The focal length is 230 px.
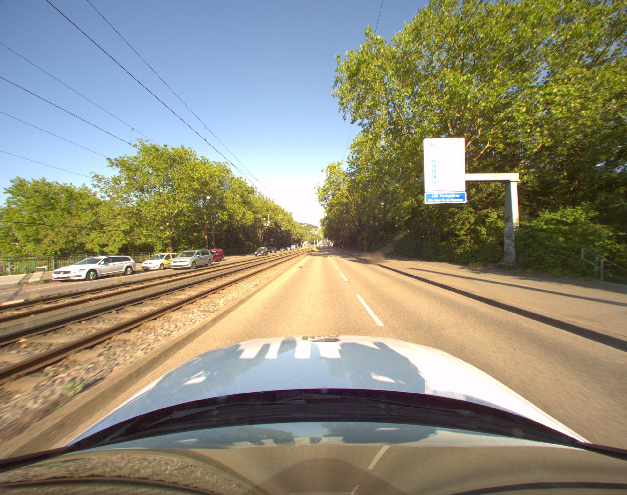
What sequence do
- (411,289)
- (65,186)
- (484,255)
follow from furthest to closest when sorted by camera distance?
1. (65,186)
2. (484,255)
3. (411,289)

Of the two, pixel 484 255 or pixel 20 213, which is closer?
pixel 484 255

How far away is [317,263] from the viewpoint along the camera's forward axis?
20.1m

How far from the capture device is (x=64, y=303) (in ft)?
19.8

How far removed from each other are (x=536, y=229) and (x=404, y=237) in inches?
684

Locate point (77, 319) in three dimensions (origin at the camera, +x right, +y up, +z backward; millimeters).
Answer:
(-4952, -1492, -4831)

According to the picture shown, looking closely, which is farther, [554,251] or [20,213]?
[20,213]

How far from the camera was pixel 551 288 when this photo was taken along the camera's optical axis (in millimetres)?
6926

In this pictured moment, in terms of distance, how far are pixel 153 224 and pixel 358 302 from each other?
3589 cm

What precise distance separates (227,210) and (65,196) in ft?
111

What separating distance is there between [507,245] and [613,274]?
12.4 ft

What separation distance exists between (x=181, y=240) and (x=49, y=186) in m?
32.1

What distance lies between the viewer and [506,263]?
36.8 ft

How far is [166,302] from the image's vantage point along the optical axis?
6.45 m

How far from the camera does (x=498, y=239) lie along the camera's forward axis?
1358 cm

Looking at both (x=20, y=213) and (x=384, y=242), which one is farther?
(x=20, y=213)

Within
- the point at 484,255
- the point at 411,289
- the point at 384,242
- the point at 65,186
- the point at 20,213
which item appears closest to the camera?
the point at 411,289

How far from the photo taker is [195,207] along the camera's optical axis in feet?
102

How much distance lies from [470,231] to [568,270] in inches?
235

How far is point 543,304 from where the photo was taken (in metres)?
5.24

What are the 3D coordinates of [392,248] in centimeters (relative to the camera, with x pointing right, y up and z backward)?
(925, -28, -2891)

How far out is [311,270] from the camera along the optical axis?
1447cm

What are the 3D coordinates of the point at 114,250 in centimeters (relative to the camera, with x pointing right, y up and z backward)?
(-2106, -41, -2432)
